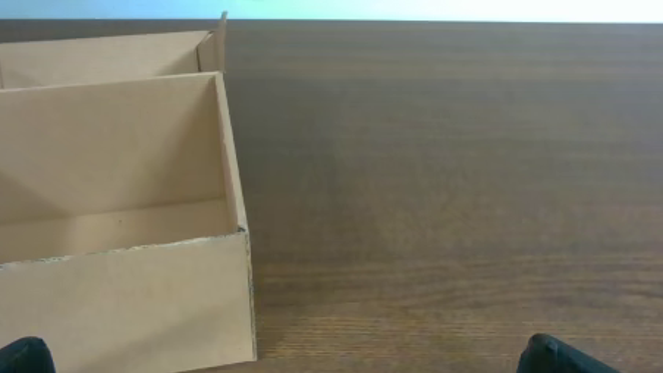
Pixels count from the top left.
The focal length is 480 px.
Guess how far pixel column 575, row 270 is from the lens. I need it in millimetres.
315 millimetres

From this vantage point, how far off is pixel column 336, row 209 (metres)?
0.344 metres

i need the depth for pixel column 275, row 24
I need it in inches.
22.9 inches

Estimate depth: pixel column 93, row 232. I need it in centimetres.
31.0 centimetres

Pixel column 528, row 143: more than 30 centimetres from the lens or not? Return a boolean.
true

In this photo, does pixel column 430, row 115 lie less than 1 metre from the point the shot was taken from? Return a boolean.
true

